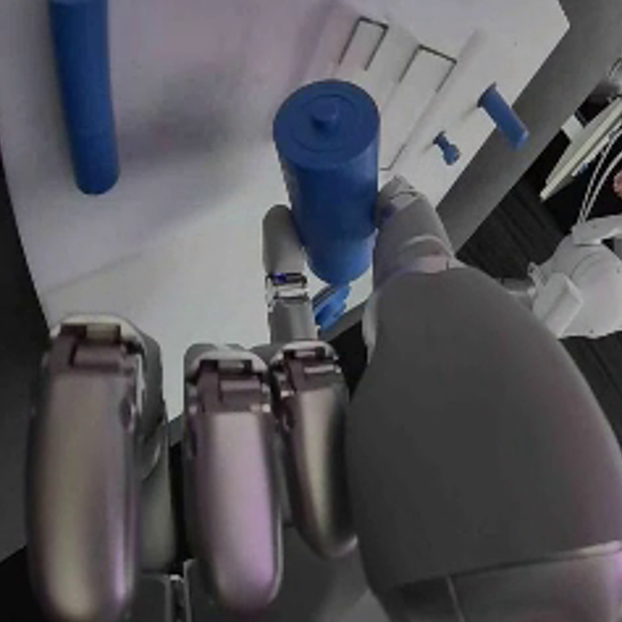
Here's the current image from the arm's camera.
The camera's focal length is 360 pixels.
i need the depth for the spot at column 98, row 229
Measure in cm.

about 12.8 centimetres

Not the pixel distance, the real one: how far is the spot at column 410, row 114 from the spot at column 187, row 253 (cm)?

about 13.1 centimetres

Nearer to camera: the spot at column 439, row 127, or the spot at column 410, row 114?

the spot at column 410, row 114

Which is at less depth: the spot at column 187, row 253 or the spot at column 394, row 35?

the spot at column 394, row 35

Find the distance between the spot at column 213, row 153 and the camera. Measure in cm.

about 14.0 centimetres

